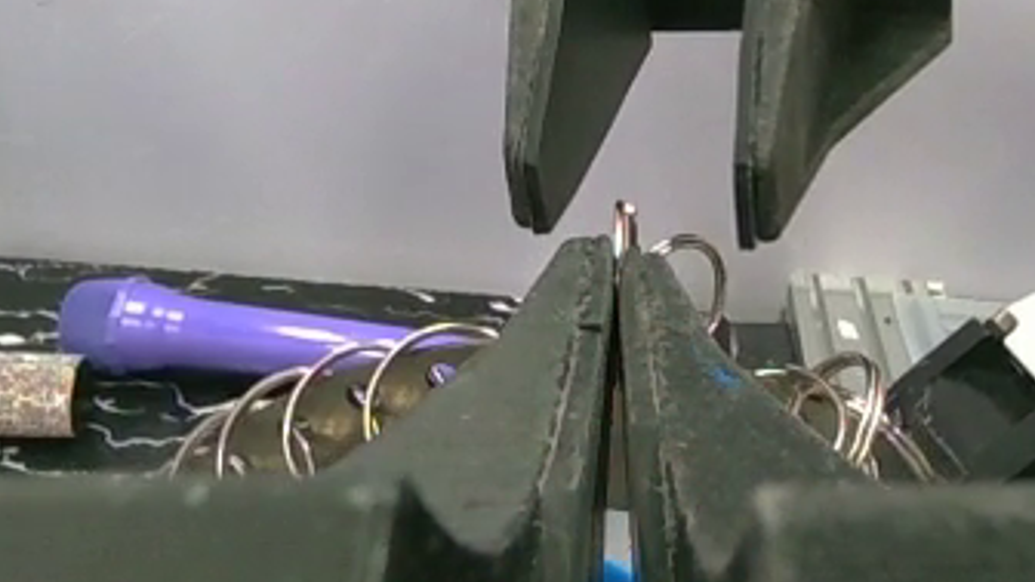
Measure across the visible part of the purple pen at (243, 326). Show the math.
True span ≈ 18.4 cm
Edge pixels: (60, 326), (411, 326)
Span in pixels = 411 - 60 = 351 px
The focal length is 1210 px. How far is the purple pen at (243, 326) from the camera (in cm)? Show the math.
Distance = focal length × true span / span in pixels = 1210 × 18.4 / 351 = 63.4 cm
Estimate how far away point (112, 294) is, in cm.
61.0
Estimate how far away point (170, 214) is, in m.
0.730
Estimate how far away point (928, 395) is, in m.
0.454
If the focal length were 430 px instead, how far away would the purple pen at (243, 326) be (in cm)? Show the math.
Distance = focal length × true span / span in pixels = 430 × 18.4 / 351 = 22.5 cm
